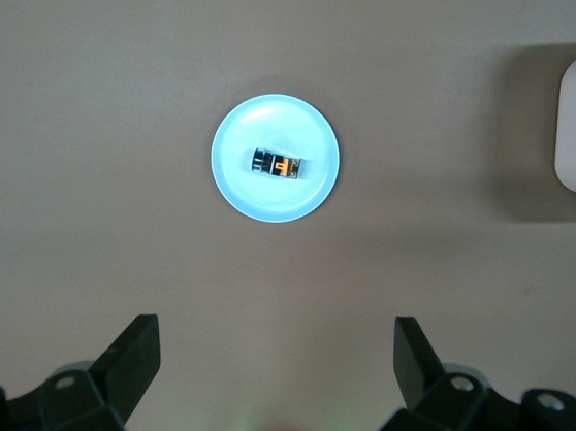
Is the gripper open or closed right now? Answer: The gripper is open, with its two fingers wide apart.
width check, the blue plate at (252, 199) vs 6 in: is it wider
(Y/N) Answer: Y
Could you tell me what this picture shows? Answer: A small black and orange object sits on a round light blue plate on a plain greyish surface, with two black gripper fingers at the bottom and part of a white object at the right edge.
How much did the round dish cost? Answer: I can't tell its price from the photo.
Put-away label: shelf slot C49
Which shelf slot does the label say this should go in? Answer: The label says shelf slot C49.
